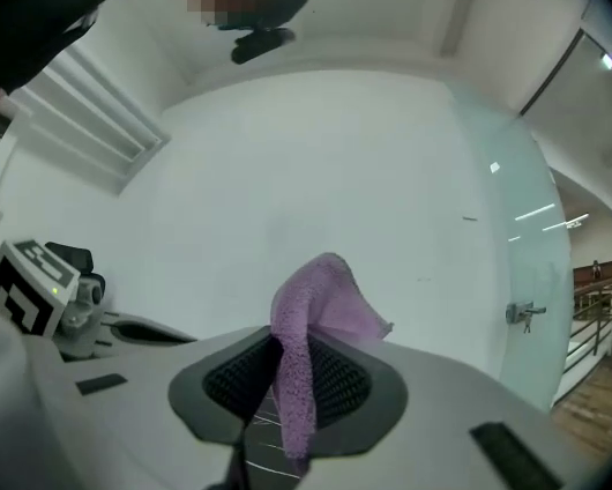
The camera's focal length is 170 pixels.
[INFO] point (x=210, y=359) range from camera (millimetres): 56
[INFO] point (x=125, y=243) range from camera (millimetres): 818
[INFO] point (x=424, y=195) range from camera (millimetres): 701
